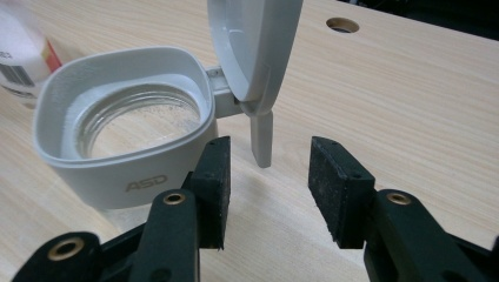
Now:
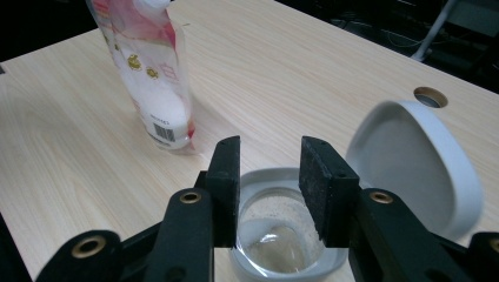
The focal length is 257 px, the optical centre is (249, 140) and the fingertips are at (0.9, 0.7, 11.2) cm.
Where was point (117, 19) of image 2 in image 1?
out of view
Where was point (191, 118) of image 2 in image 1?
[46, 48]
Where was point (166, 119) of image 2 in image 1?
[4, 50]
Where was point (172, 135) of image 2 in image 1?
[26, 76]
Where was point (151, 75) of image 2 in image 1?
out of view
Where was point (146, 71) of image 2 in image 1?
out of view
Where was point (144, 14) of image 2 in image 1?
out of view
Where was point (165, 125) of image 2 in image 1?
[6, 59]
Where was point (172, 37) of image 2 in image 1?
out of view
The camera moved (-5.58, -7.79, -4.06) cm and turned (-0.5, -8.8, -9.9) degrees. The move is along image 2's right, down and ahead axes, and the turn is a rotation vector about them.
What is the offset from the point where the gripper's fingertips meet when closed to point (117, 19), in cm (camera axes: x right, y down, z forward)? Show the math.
In image 1: out of view, so can't triangulate
Depth ~ 19.7 cm
Right of the camera ~ -10.3 cm
Down from the camera ~ -9.4 cm
From the fingertips = (right, down, depth) - fingertips = (-10.3, -9.4, 19.7) - (0.9, 0.7, 11.2) = (-11.2, -10.1, 8.5) cm
If I closed now, would that point be between the fingertips? no
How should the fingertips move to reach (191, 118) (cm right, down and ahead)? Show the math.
In image 1: (46, 48)
Lens distortion: small
With the camera's turn undone = (46, 48) rotated by (0.5, 8.8, 9.9) degrees = (119, 27)
Parallax in y = 27 - 118 = -91 px
Pixels from centre = 27 - 140 = -113 px
Depth = (focal length * move down - pixels from centre * move ahead) / parallax = (257 * (-7.79) - (-113) * (-4.06)) / (-91) = (-2002.03 - 458.78) / (-91) = -2460.81 / (-91) = 27.0 cm
Right of the camera = (x - centre x) * depth / focal length = (191 - 249) * 27.0 / 257 = -6.1 cm
Down from the camera = (y - centre y) * depth / focal length = (118 - 140) * 27.0 / 257 = -2.3 cm
From the fingertips = (right, down, depth) - fingertips = (-6.1, -2.3, 27.0) - (0.9, 0.7, 11.2) = (-7.0, -3.0, 15.8) cm
If I closed now, would that point be between the fingertips? no
